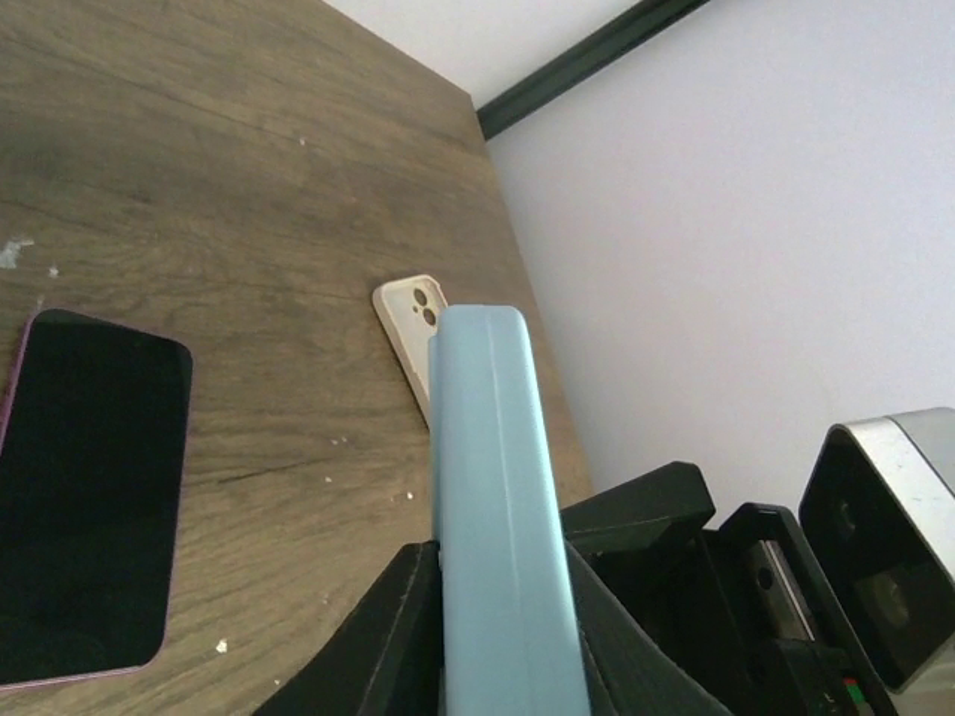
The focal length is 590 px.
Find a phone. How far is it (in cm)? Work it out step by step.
Location: (94, 413)
Endpoints: (69, 679), (103, 321)
Apparent size = √((103 − 69)² + (679 − 321)²) = 360 px
Real size ≈ 14.6 cm
Depth = focal length × real size ÷ apparent size = 590 × 14.6 ÷ 360 = 23.9 cm
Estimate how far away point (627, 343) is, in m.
0.672
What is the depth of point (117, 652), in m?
0.229
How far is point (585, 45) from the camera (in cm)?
67.5
